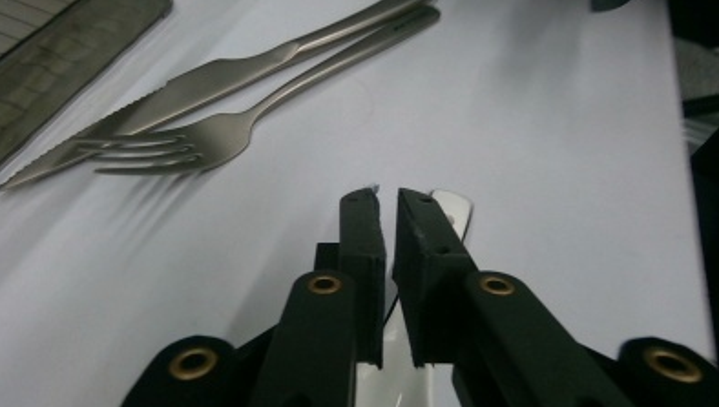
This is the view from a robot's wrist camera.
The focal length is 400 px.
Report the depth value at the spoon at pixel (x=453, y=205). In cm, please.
16.1
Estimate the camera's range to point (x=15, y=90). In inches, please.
5.3
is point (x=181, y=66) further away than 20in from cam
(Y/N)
N
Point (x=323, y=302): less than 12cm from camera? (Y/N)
Y
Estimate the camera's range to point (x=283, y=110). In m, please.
0.173
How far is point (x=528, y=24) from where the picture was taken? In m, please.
0.229
